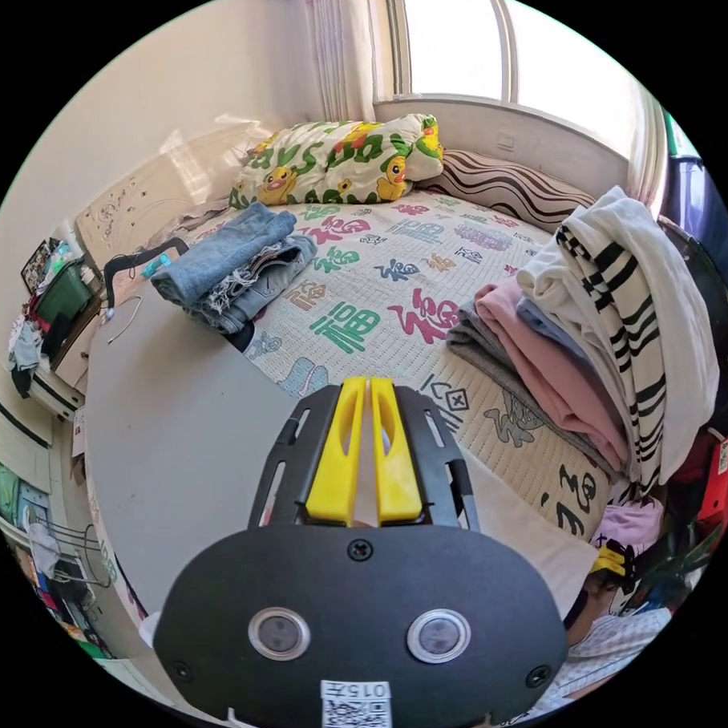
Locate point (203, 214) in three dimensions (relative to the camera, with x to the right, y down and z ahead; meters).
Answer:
(-1.241, -1.168, 1.245)

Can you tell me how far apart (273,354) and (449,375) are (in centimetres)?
34.0

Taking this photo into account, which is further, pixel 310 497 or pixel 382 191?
pixel 382 191

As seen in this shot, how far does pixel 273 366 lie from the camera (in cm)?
41.4

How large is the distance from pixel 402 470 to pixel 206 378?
48.1 centimetres

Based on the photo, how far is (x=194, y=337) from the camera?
1.595ft

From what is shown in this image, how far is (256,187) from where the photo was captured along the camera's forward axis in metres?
1.04

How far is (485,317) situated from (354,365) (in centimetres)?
24.3

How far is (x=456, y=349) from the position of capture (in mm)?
391

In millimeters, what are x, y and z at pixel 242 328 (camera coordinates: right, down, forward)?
(-275, -82, 464)

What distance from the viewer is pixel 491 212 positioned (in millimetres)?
885

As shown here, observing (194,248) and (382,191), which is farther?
(382,191)

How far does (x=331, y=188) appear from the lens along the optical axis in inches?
36.77

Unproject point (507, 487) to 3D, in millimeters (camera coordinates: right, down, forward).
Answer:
(214, 181, 260)

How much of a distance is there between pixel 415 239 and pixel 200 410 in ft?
2.47

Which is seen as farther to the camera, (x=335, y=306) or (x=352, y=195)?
(x=352, y=195)

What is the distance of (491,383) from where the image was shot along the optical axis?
0.36 metres

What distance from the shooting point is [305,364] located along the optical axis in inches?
16.15

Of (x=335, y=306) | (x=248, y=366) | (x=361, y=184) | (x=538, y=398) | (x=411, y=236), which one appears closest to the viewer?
(x=538, y=398)

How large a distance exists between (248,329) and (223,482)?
12.97 inches

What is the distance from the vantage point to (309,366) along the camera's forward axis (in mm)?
407

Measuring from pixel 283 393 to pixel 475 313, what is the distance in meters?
0.37

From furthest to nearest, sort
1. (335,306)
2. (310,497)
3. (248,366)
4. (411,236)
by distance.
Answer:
(411,236) → (335,306) → (248,366) → (310,497)
